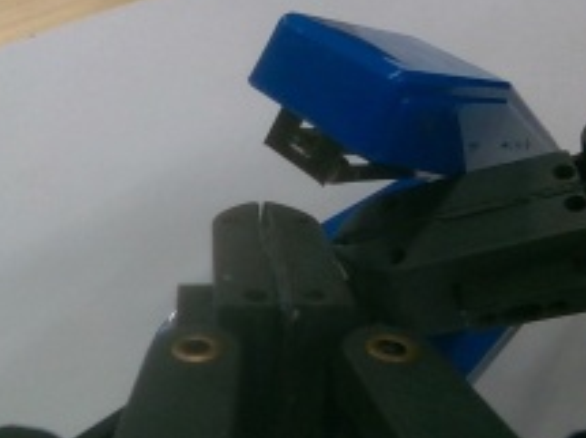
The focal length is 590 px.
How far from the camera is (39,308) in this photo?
0.15 m

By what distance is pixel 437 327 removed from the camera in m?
0.10

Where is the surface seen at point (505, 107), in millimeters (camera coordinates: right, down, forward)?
(34, -19, 104)

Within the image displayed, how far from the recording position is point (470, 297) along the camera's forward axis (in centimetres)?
10.0

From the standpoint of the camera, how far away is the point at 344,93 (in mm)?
88

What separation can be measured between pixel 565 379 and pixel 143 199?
12.5cm

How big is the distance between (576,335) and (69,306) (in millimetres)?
134

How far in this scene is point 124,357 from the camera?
0.14m

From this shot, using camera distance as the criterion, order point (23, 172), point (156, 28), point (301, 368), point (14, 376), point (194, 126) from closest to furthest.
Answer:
point (301, 368) → point (14, 376) → point (23, 172) → point (194, 126) → point (156, 28)

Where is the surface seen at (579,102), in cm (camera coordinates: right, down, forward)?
(11.2, -4.7, 25.4)

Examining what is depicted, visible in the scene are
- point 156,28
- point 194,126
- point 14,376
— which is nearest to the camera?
point 14,376

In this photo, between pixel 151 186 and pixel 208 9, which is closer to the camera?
pixel 151 186

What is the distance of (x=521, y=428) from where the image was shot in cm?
14.7

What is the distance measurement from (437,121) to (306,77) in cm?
2.1

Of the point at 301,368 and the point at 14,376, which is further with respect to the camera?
the point at 14,376

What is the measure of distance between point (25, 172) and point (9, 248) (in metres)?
0.03

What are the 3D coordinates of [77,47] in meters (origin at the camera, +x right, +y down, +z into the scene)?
(-0.090, -0.072, 0.238)

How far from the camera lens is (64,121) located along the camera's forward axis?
0.20 metres

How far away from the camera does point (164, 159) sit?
197 millimetres

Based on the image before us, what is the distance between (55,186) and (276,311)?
140 millimetres

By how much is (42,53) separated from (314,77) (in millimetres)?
184

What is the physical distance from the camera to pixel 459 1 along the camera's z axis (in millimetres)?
309

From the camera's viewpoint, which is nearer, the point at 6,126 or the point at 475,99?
the point at 475,99
